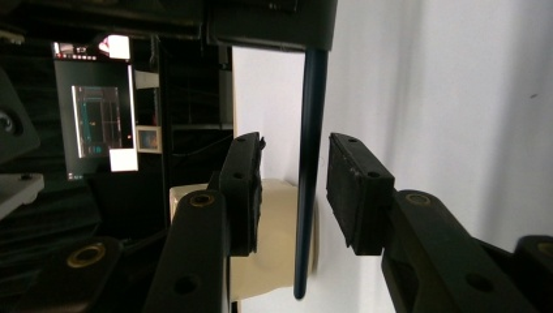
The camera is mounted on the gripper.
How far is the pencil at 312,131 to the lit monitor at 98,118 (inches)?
69.8
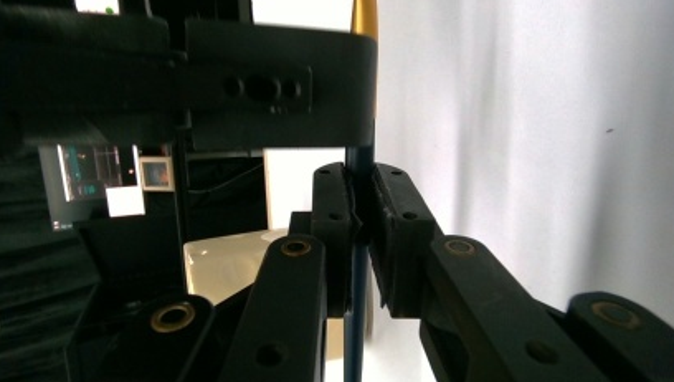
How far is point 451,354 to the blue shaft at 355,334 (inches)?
1.9
